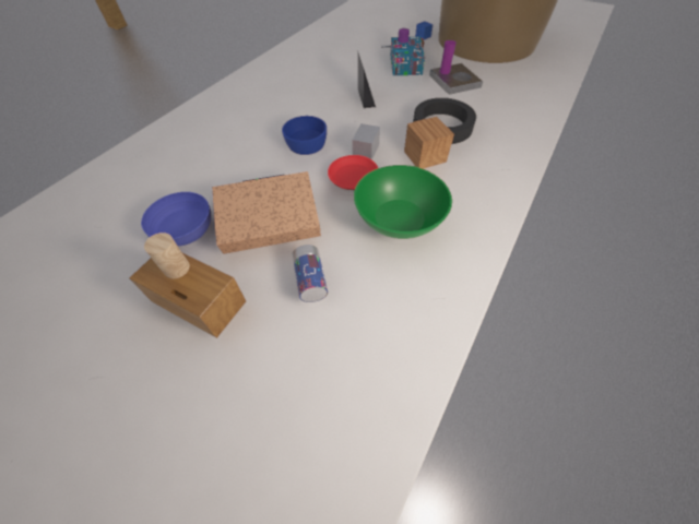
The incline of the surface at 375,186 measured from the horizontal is 59 deg.
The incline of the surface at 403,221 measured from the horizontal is 0 deg.
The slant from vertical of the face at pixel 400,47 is 88 deg.
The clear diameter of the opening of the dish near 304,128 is 6.7 centimetres.
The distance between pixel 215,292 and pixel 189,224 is 17.0 centimetres.
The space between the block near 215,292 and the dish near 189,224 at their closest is 3.0 centimetres.
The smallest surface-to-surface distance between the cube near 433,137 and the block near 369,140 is 4.3 centimetres.
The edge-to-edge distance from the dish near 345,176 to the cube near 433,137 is 6.0 centimetres.
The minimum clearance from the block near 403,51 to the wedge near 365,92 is 6.8 centimetres.
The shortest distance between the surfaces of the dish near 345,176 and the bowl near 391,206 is 1.9 centimetres.
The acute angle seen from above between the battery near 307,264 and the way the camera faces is 11 deg.
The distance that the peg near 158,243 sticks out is 4.3 centimetres.
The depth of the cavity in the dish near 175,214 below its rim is 2.4 centimetres.
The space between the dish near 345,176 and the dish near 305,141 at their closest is 4.3 centimetres.
